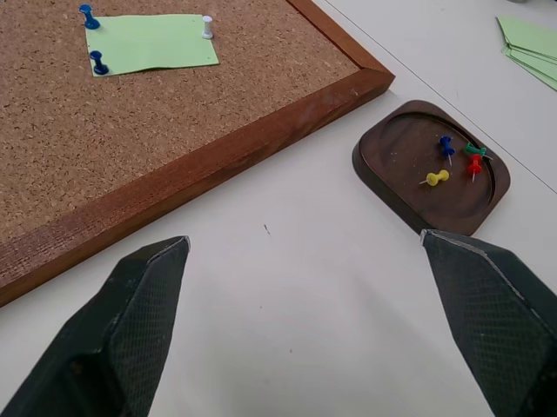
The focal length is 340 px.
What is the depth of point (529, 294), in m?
0.064
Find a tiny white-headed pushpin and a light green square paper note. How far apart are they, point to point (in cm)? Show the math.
Tiny white-headed pushpin: at (207, 35), depth ≈ 23.0 cm
Light green square paper note: at (134, 43), depth ≈ 21.3 cm
Difference across the image ≈ 4.5 cm
Depth difference = 23.0 - 21.3 = 1.7 cm
Straight-line distance = √(difference across the image² + depth difference²) = √(4.5² + 1.7²) = 4.8 cm
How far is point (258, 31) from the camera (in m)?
0.246
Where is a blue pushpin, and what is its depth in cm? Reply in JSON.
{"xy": [91, 23], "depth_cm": 21.0}
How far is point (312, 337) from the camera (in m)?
0.163
